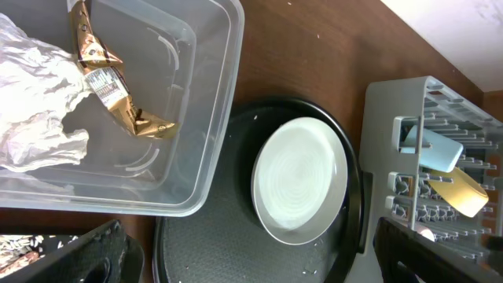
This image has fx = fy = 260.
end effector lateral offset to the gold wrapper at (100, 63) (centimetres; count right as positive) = -13.0
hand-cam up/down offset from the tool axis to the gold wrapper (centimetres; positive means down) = -3.7
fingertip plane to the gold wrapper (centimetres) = 15.3
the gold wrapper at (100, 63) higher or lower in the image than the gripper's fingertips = higher
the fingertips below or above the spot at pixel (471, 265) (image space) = above
